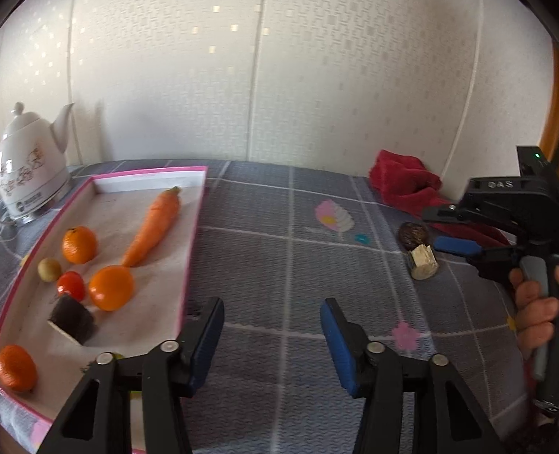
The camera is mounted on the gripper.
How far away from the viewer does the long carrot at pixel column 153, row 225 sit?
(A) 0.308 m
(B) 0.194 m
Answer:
(B)
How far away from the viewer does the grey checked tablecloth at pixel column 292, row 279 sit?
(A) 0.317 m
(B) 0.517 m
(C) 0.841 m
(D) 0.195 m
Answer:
(D)
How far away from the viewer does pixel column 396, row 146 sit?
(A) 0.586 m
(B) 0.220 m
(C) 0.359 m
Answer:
(C)
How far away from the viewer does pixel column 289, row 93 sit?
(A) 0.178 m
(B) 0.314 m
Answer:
(B)
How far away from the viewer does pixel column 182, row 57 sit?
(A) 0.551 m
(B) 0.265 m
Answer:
(B)
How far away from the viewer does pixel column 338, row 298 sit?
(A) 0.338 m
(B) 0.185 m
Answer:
(B)
